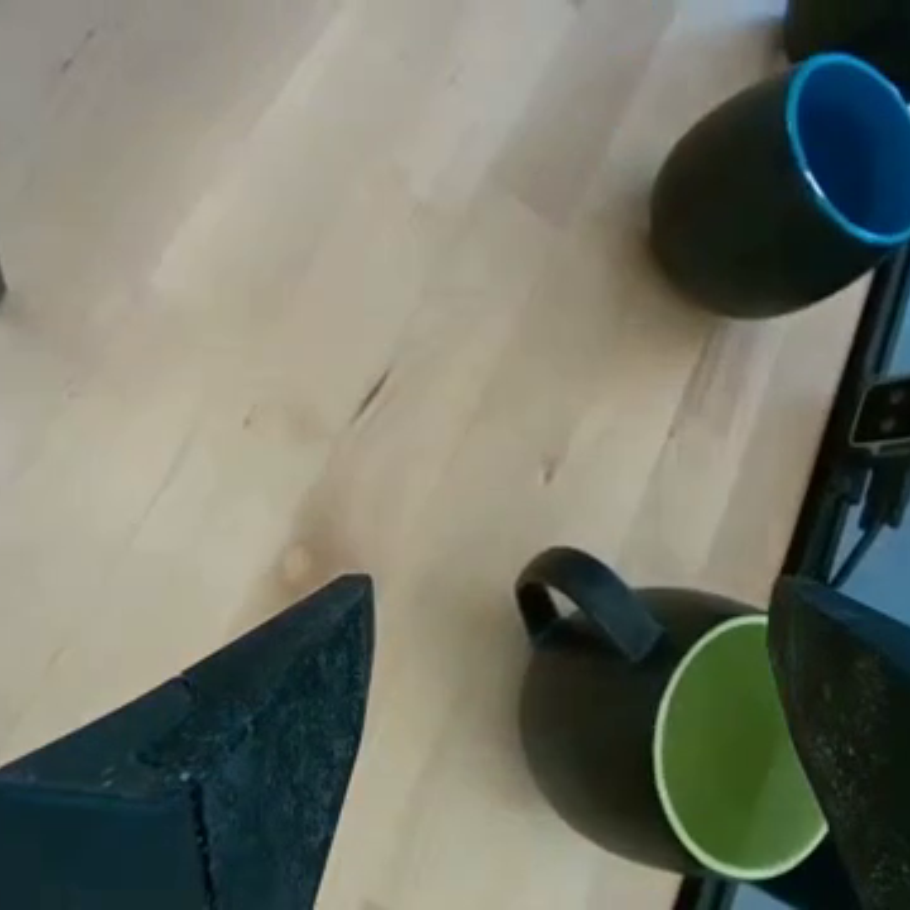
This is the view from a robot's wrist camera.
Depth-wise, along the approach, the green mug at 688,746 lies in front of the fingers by 18.9 cm.
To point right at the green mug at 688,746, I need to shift 7.2 cm to the right and 17.7 cm down.
